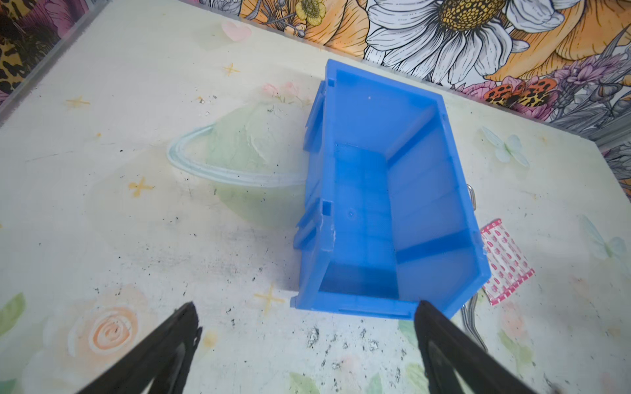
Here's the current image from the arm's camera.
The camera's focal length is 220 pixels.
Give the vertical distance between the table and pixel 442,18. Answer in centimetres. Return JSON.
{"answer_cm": 10.1}
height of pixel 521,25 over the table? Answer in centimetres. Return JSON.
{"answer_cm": 13.2}
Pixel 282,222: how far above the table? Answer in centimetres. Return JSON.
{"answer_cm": 0.0}
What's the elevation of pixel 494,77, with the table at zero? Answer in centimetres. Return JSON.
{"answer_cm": 4.3}
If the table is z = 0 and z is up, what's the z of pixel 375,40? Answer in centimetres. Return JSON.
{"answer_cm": 3.1}
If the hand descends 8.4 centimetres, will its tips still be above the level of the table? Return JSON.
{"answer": true}
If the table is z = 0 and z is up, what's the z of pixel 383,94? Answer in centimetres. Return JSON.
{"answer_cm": 9.6}
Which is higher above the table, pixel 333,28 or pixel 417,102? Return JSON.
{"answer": "pixel 417,102"}
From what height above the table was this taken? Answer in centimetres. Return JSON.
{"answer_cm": 26.6}
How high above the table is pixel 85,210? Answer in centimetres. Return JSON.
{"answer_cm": 0.0}
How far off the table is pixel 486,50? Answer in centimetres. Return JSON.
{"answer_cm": 8.2}
